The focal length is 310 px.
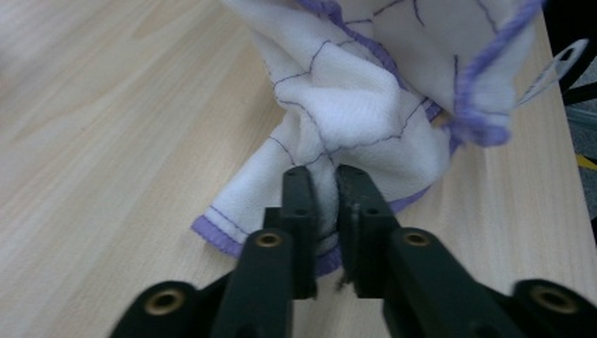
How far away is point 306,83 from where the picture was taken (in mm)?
107

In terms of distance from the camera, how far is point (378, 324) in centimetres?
10.6

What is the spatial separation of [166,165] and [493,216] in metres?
0.15

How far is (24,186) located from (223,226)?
0.09 meters

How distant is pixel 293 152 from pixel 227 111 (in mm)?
58

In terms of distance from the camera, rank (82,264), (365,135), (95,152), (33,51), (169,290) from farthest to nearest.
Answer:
(33,51)
(95,152)
(82,264)
(365,135)
(169,290)

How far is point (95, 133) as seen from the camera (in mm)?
143

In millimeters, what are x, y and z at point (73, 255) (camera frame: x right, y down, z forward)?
(-83, 33, 112)

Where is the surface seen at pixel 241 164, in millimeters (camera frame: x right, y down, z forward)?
(-25, -2, 138)

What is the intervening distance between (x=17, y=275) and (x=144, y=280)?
0.145ft

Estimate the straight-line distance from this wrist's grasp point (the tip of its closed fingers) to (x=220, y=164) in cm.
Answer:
5.3

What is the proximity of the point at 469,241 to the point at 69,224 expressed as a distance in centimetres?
16.1

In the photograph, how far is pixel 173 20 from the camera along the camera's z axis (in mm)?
194

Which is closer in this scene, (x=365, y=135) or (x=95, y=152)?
(x=365, y=135)

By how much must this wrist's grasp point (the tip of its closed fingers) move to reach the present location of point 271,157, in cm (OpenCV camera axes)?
(-2.0, -1.1, 0.1)

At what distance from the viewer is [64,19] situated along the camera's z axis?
0.617ft

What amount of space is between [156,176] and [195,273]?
0.155 feet

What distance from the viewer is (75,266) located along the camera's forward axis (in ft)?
0.36

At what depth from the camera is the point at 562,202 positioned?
0.14 metres

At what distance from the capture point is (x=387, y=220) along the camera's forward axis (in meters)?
0.07

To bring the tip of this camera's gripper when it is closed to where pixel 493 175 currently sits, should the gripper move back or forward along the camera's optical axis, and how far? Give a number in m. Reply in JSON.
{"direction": "forward", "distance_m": 0.032}

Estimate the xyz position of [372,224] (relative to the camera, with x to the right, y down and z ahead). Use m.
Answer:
(0.018, 0.014, 0.074)

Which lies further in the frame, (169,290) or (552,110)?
(552,110)

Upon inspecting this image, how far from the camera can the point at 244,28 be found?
19.4 cm

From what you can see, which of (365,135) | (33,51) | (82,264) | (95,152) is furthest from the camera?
(33,51)

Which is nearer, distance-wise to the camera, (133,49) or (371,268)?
(371,268)

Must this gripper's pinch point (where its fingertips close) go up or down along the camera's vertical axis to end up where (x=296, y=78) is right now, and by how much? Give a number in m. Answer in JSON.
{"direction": "up", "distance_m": 0.039}
